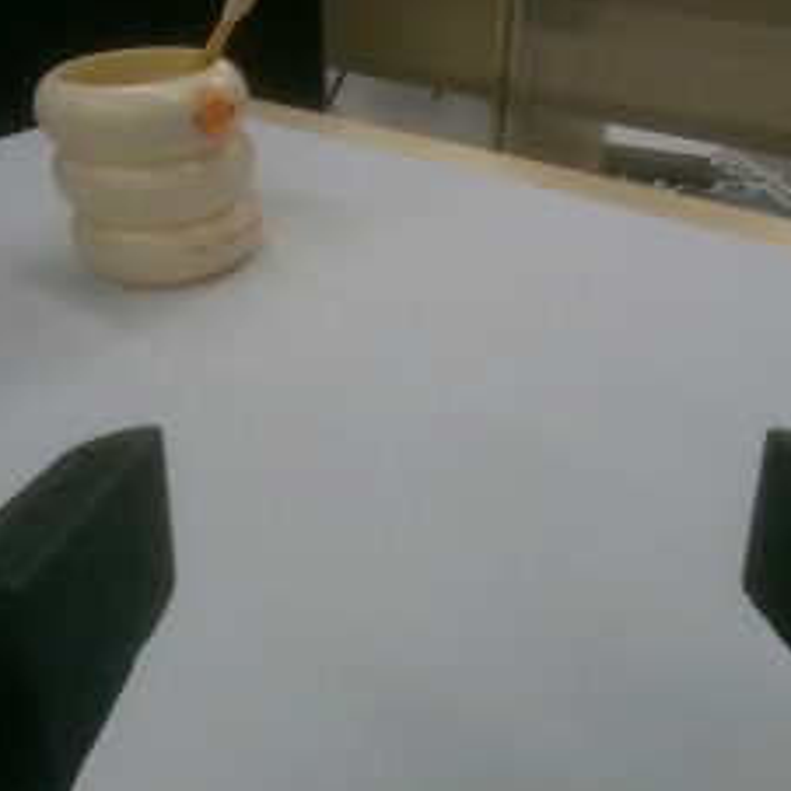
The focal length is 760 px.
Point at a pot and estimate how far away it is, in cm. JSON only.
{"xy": [155, 162], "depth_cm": 35.6}
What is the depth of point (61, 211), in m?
0.474
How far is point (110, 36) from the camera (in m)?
1.012
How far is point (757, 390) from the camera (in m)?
0.319
